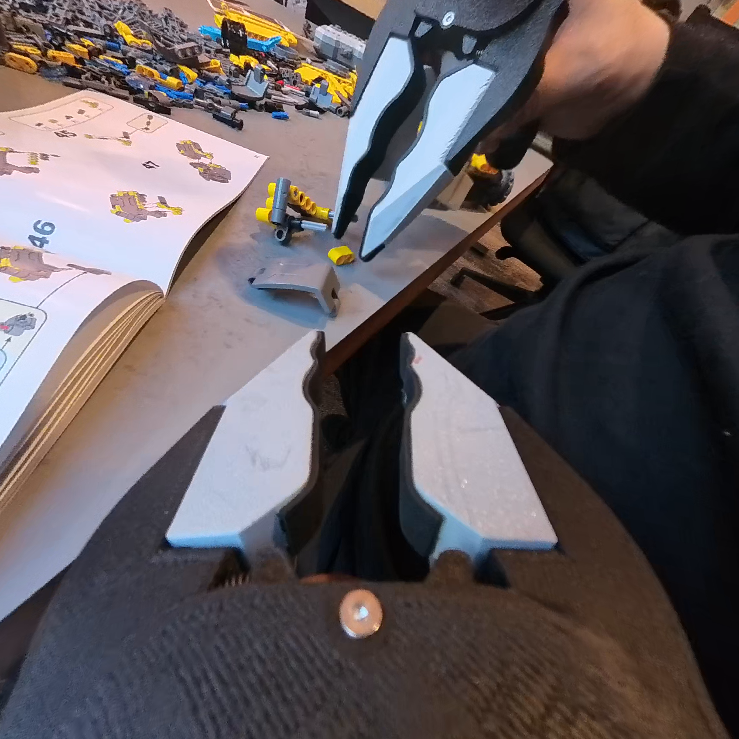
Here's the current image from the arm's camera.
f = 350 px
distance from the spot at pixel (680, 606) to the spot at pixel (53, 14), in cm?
53.8 cm.

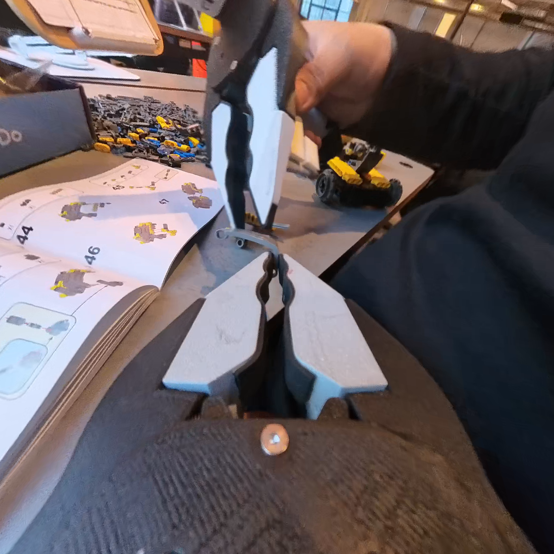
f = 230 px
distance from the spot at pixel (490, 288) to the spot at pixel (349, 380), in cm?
10.9 cm.

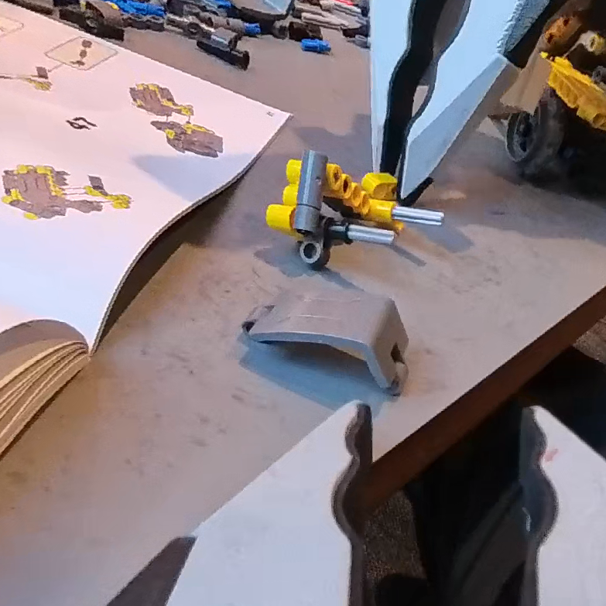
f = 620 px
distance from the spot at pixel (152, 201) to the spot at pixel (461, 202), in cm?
13.8 cm.

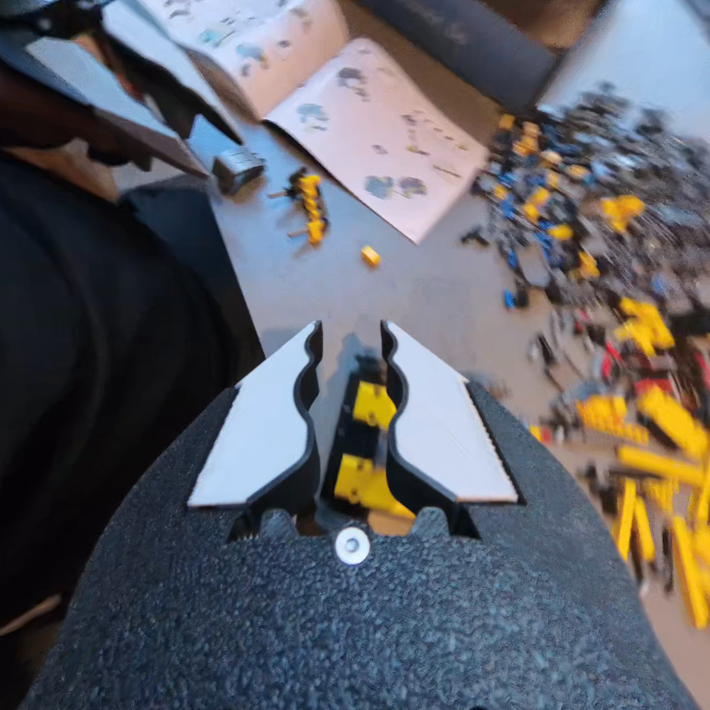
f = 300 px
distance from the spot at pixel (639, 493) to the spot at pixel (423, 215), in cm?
29.1 cm.

